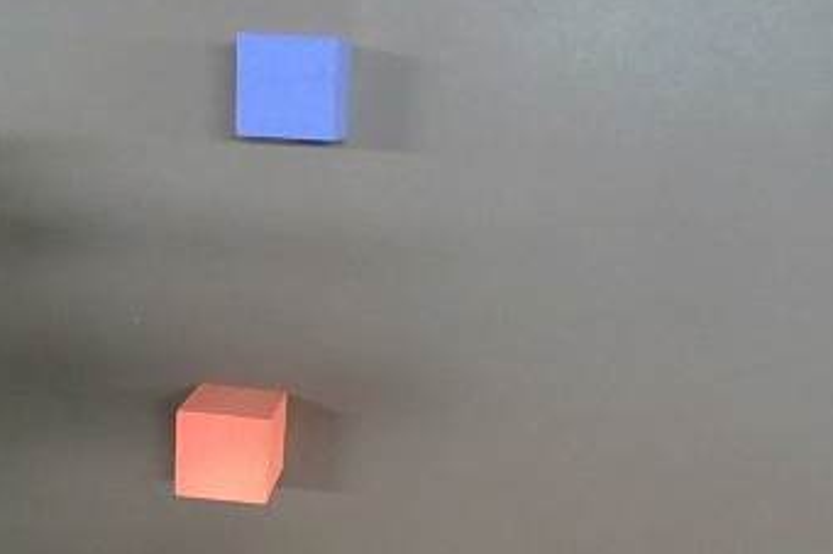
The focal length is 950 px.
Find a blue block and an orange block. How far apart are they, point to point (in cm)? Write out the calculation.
Blue block: at (294, 79), depth ~ 56.2 cm
Orange block: at (228, 423), depth ~ 61.5 cm
Difference in the image plane ~ 21.7 cm
Depth difference = 61.5 - 56.2 = 5.3 cm
Total distance = sqrt(difference in the image plane**2 + depth difference**2) = sqrt(21.7**2 + 5.3**2) = 22.3 cm
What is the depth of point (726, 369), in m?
0.66
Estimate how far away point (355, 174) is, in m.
0.63
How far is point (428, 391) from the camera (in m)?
0.67
